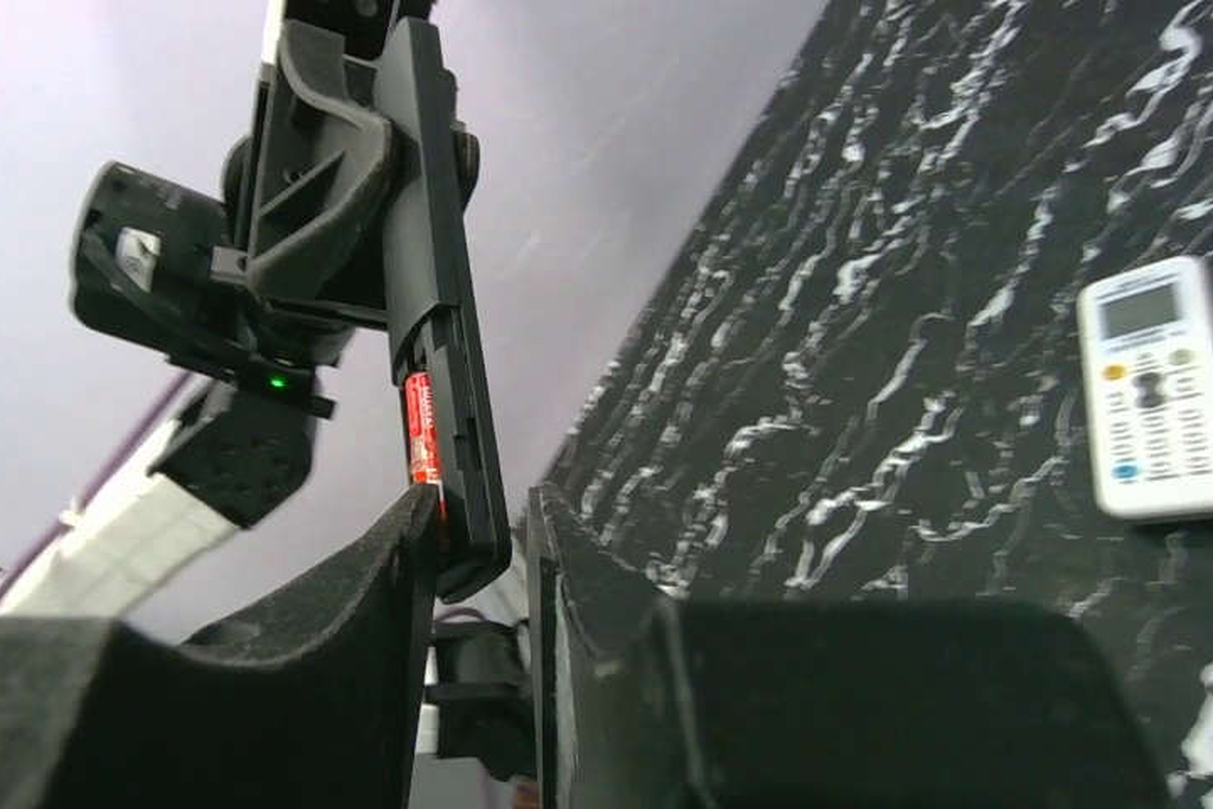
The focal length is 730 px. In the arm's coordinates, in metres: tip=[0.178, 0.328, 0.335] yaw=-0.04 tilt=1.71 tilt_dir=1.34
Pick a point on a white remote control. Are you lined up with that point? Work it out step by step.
White remote control: pixel (1149, 319)
Spot straight below the gripper: (480, 498)
Gap right in the image ≈ 0.131 m
Gap up in the image ≈ 0.188 m
Image right, in the arm's axes = (cos(yaw), sin(yaw)) = (cos(-0.04), sin(-0.04)) = (0.999, -0.040)
Image up, in the arm's axes = (-sin(yaw), cos(yaw)) = (0.040, 0.999)
Move = gap right * image right + gap up * image up = 0.131 * (0.999, -0.040) + 0.188 * (0.040, 0.999) = (0.138, 0.183) m
Target = tip + move = (0.178, 0.328) + (0.138, 0.183) = (0.316, 0.511) m
Length of the move = sqrt(0.138^2 + 0.183^2) = 0.229 m
Lined up (within 0.02 m)? 0.229 >= 0.02, so no
